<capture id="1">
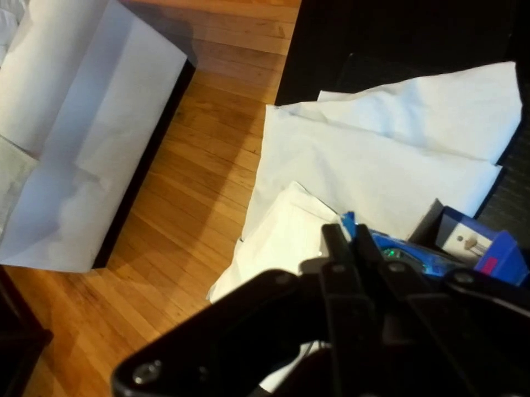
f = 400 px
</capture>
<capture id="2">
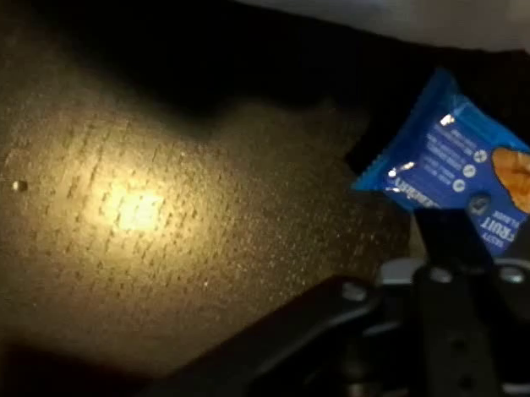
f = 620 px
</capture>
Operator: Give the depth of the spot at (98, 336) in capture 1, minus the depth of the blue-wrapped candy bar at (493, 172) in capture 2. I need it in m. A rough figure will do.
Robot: 1.6
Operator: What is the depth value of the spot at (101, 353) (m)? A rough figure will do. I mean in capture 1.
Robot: 1.7
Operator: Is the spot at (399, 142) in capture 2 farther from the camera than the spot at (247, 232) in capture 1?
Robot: no
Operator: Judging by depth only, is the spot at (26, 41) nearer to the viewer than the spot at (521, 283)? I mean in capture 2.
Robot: no
